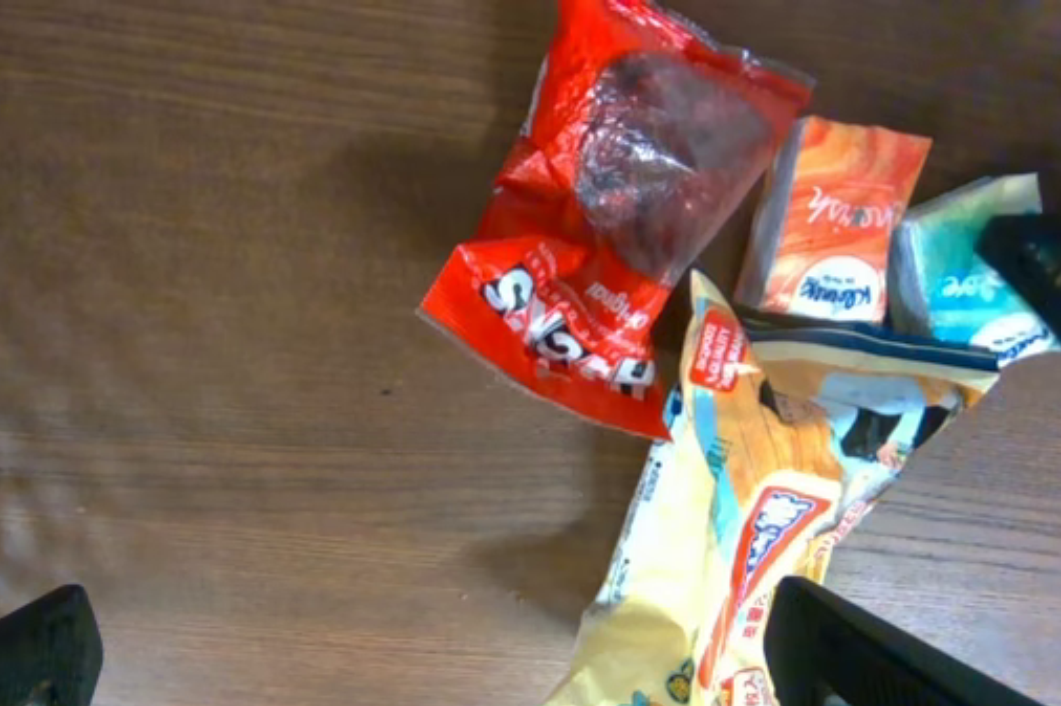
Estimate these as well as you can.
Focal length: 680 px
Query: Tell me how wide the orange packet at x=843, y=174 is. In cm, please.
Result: approximately 5.0 cm
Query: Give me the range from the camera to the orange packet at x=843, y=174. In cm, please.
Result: approximately 25.4 cm
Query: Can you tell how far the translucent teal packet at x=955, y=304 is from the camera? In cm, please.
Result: approximately 27.0 cm
